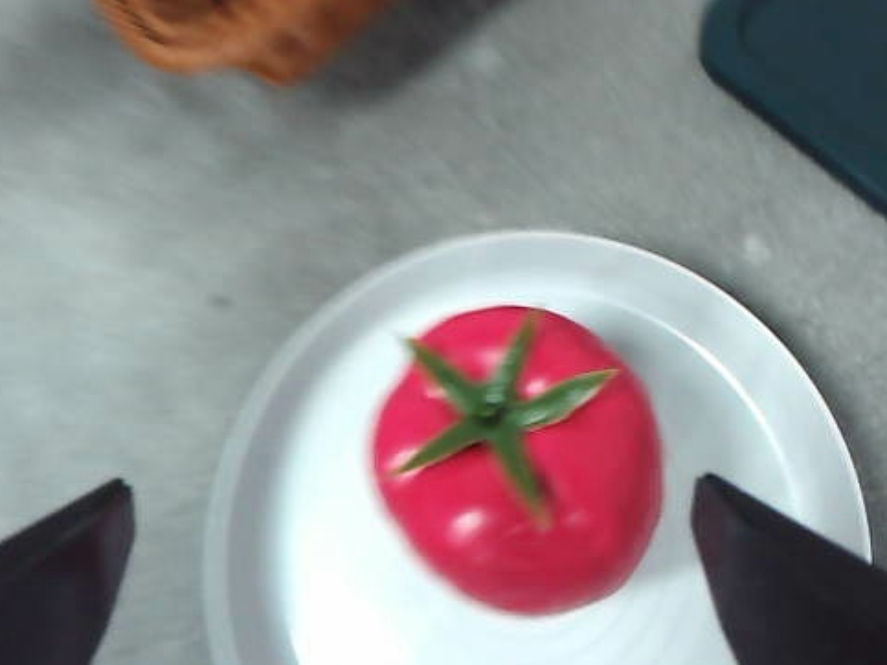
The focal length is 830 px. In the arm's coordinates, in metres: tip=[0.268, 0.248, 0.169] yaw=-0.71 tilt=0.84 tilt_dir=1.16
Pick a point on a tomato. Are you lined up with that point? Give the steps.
Tomato: pixel (518, 480)
Where the gripper would land, going straight down: (518, 566)
Error right in the image ≈ 0.001 m
Error up in the image ≈ 0.018 m
Image right, in the arm's axes = (cos(yaw), sin(yaw)) = (cos(-0.71), sin(-0.71)) = (0.758, -0.652)
Image up, in the arm's axes = (-sin(yaw), cos(yaw)) = (0.652, 0.758)
Move = error right × image right + error up × image up = 0.001 × (0.758, -0.652) + 0.018 × (0.652, 0.758) = (0.012, 0.013) m
New position = tip + move = (0.268, 0.248) + (0.012, 0.013) = (0.280, 0.261) m
Length of the move = √(0.012² + 0.013²) = 0.018 m
Lined up (within 0.02 m)? 0.018 < 0.02, so yes
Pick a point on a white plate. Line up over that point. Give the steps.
White plate: pixel (344, 645)
Where the gripper would land, going straight down: (518, 566)
Error right in the image ≈ -0.066 m
Error up in the image ≈ -0.014 m
Image right, in the arm's axes = (cos(yaw), sin(yaw)) = (cos(-0.71), sin(-0.71)) = (0.758, -0.652)
Image up, in the arm's axes = (-sin(yaw), cos(yaw)) = (0.652, 0.758)
Move = error right × image right + error up × image up = -0.066 × (0.758, -0.652) + (-0.014) × (0.652, 0.758) = (-0.059, 0.032) m
New position = tip + move = (0.268, 0.248) + (-0.059, 0.032) = (0.209, 0.280) m
Length of the move = √((-0.059)² + 0.032²) = 0.067 m
Lined up before moving (within 0.02 m)? 0.067 ≥ 0.02, so no
